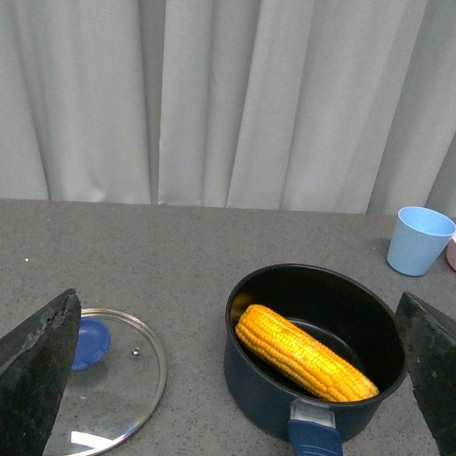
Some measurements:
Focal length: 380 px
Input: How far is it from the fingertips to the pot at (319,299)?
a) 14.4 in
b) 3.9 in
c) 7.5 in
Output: a
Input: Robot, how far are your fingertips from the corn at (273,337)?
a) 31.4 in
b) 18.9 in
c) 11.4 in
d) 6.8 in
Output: c
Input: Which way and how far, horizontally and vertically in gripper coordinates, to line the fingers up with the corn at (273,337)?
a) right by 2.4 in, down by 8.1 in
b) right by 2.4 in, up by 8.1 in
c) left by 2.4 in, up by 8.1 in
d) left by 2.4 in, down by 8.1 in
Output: a
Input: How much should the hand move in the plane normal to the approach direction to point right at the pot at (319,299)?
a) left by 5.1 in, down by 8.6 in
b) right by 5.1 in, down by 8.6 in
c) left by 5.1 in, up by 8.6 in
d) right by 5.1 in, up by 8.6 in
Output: b
